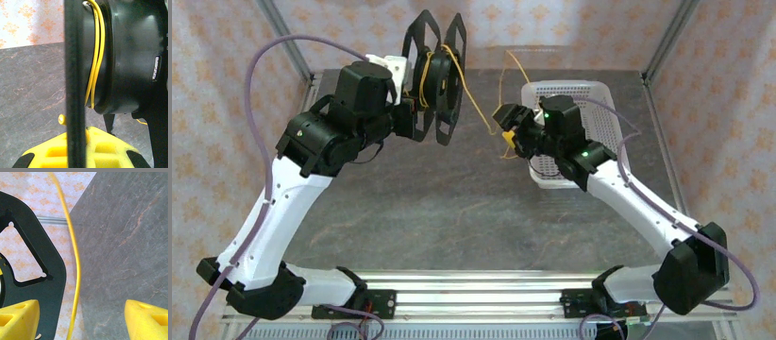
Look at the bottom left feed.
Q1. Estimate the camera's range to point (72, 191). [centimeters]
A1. Approximately 62.3 cm

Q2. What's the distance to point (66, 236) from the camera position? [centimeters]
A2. Approximately 85.4 cm

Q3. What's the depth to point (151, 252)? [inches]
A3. Approximately 13.1 in

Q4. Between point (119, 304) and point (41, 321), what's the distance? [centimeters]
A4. Approximately 32.7 cm

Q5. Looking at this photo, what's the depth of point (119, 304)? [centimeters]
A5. Approximately 44.3 cm

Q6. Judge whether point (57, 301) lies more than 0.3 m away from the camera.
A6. Nope

